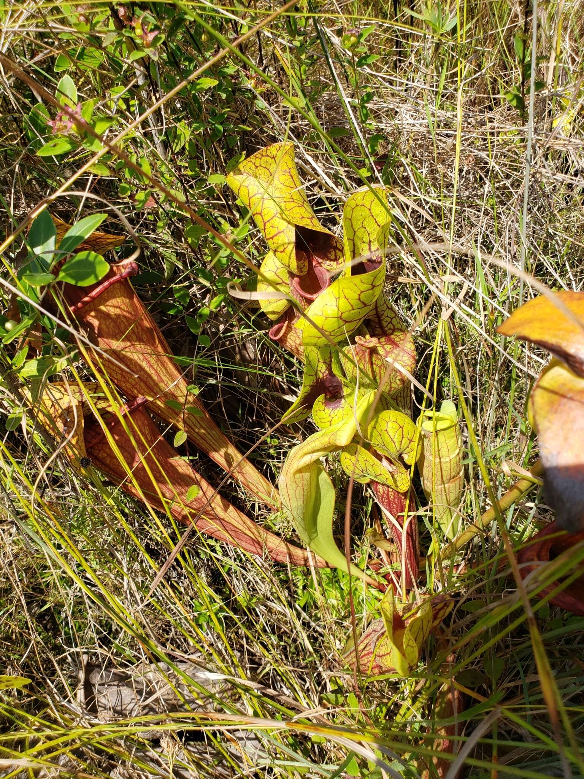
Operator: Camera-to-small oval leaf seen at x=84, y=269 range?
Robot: About 367mm.
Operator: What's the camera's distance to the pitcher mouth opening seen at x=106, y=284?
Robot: About 436mm.
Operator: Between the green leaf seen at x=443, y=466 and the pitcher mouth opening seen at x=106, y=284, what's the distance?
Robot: About 253mm.
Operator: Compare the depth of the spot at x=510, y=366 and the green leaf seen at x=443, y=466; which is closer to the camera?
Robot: The green leaf seen at x=443, y=466.
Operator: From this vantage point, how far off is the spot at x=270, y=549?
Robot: About 526mm.
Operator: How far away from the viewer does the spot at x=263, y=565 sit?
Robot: About 522mm.
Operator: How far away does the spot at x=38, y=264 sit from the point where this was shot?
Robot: About 381mm.
